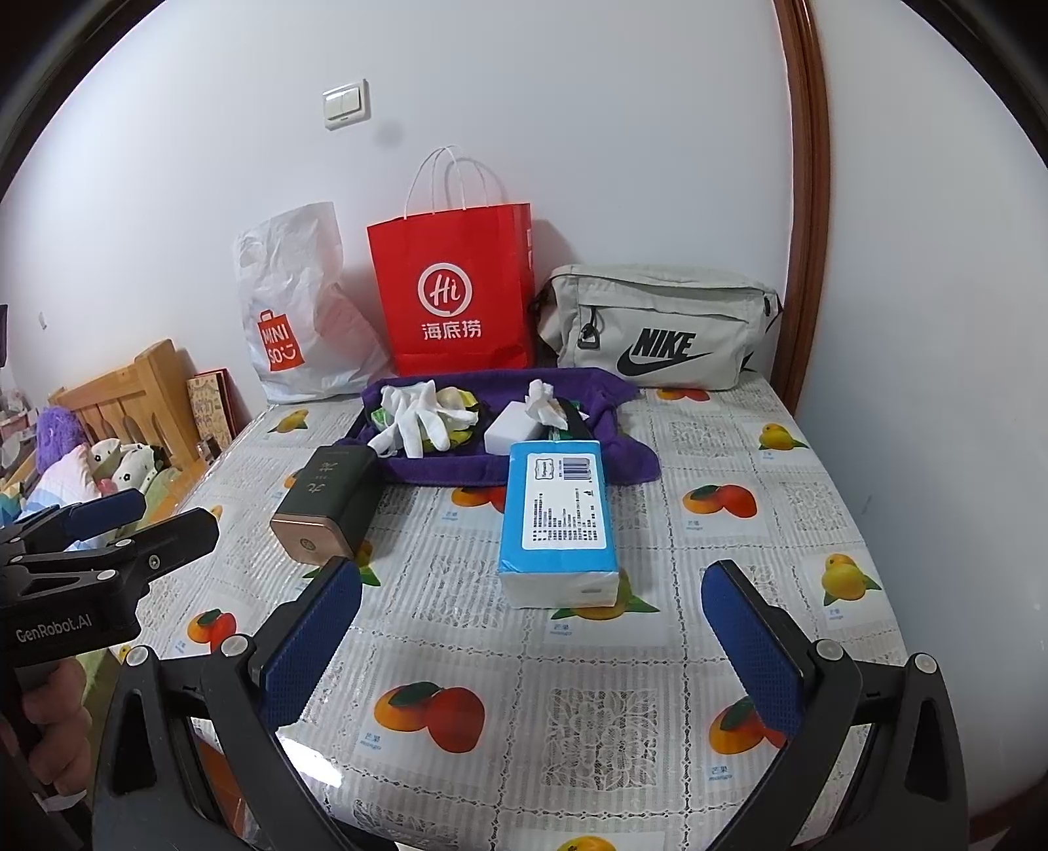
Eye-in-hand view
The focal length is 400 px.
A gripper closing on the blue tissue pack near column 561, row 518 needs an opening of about 88 mm.
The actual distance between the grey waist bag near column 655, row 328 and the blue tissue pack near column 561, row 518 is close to 353 mm.
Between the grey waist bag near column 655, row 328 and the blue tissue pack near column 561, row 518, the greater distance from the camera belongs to the grey waist bag.
